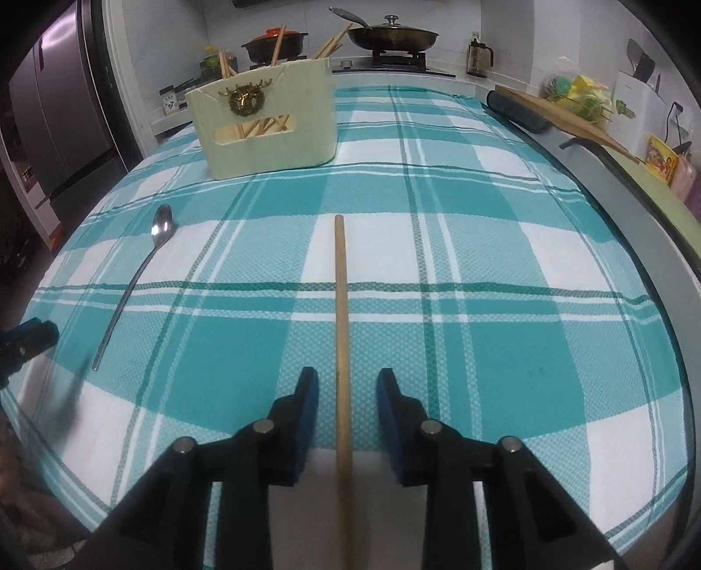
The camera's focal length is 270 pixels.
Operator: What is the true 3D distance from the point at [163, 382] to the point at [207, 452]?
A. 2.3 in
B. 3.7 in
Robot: B.
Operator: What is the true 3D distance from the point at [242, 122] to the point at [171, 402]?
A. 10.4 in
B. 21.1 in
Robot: A.
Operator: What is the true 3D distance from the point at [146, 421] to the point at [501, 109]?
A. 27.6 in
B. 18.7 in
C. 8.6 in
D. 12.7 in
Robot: A.
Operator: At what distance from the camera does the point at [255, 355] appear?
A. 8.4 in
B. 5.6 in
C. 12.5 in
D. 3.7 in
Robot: B.
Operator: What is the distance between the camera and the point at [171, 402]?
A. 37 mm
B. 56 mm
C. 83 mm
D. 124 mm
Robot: D.
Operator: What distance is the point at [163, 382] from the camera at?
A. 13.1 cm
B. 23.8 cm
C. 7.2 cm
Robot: A.
